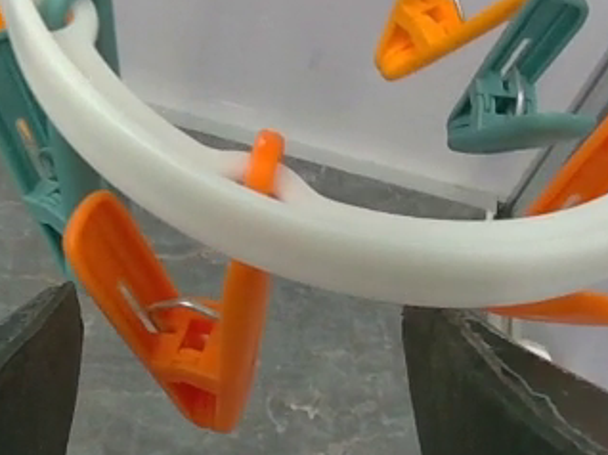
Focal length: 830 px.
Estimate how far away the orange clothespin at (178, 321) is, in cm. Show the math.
Real size ≈ 3.5 cm
Edge pixels: (71, 266), (256, 361)
Size in the image = √((256 - 71)² + (361 - 266)²) = 208 px
Distance = focal length · real size / size in the image = 830 · 3.5 / 208 = 14.0 cm
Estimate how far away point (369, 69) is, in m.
0.673
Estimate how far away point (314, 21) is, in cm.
64.8
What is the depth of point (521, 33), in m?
0.182
